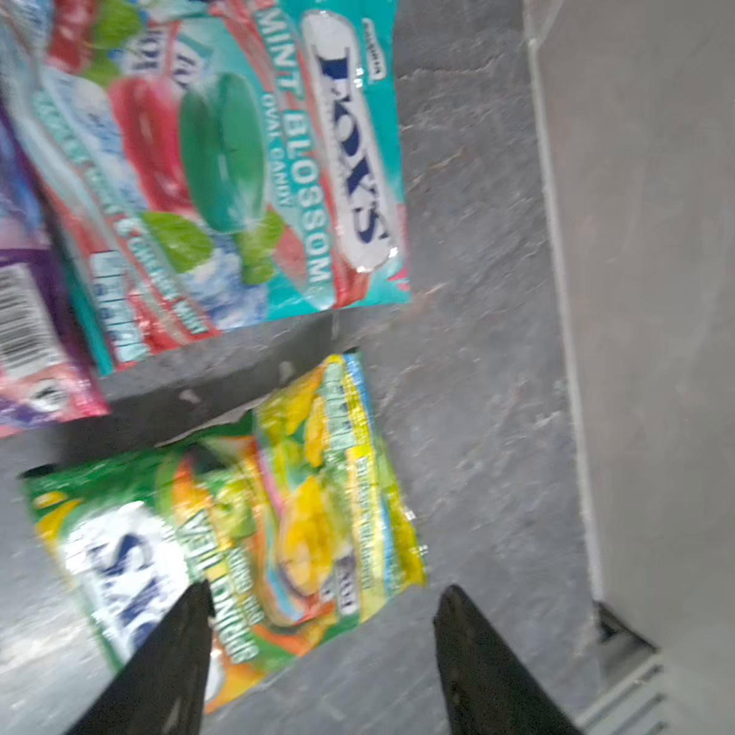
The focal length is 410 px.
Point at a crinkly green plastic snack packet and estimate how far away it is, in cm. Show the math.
Location: (209, 126)
Opposite edges: (44, 186), (400, 167)
Size in pixels = √((400 - 44)² + (186 - 167)²) = 357 px
True size ≈ 14.0 cm
Depth = focal length · true size / size in pixels = 410 · 14.0 / 357 = 16.1 cm
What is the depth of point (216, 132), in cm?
15.0
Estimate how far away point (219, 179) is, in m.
0.15
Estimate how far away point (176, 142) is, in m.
0.15
